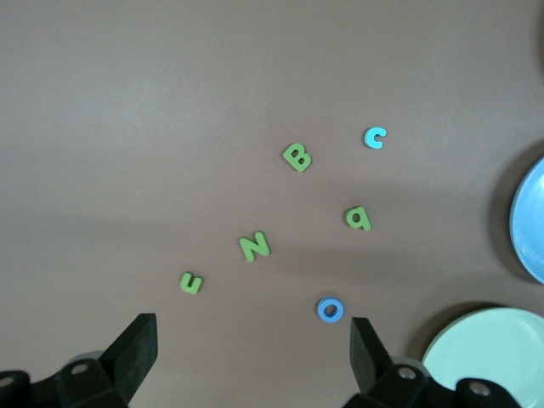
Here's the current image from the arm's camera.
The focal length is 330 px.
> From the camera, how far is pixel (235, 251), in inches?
Roughly 16.4 in
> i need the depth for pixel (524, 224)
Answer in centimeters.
Roughly 40.4 cm
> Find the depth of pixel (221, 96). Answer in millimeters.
Roughly 384 mm
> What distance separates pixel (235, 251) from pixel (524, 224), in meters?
Roughly 0.360 m
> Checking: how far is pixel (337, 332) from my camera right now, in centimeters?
Roughly 43.9 cm
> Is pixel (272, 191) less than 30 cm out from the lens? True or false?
False
